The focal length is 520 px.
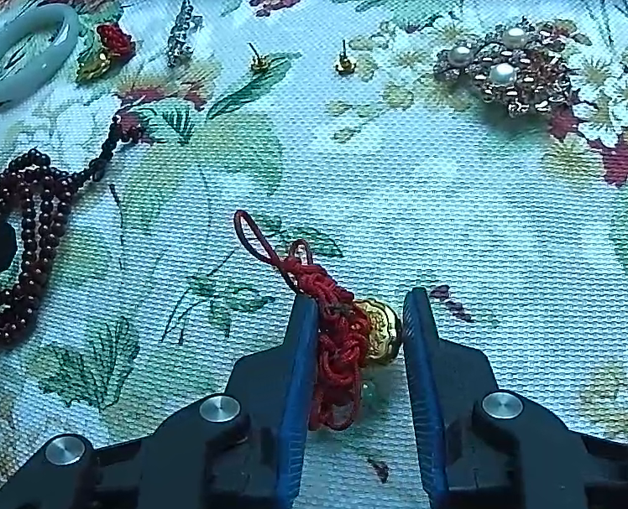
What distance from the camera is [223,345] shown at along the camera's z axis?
14.7 centimetres

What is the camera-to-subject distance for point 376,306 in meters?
0.126

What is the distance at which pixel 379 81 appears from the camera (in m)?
0.180

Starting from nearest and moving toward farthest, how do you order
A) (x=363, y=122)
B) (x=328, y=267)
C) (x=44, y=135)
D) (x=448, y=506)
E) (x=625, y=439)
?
(x=448, y=506)
(x=625, y=439)
(x=328, y=267)
(x=363, y=122)
(x=44, y=135)

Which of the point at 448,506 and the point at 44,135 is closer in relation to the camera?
the point at 448,506

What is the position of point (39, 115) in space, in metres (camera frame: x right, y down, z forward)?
(-0.131, -0.060, 0.211)

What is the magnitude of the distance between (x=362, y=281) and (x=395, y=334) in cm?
2.8

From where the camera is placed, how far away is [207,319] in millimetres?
152

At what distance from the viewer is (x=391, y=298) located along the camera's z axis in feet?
0.472

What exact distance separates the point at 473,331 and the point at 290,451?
7.6 centimetres

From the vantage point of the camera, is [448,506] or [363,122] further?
[363,122]

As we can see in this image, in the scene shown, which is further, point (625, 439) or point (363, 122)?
point (363, 122)

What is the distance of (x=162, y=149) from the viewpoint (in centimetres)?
18.5

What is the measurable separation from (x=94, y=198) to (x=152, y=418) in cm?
8.7

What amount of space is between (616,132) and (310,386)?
135mm

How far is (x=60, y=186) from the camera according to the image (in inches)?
6.89

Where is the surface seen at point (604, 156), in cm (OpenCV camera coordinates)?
(9.6, -3.0, 14.9)

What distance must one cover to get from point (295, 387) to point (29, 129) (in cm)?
19.2

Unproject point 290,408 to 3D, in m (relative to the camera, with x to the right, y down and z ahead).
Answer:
(-0.004, 0.026, 0.083)

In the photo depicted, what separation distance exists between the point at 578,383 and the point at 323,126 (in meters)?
0.117

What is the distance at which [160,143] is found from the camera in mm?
186

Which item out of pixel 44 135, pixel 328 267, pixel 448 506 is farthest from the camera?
pixel 44 135

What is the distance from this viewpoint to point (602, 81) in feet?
0.533
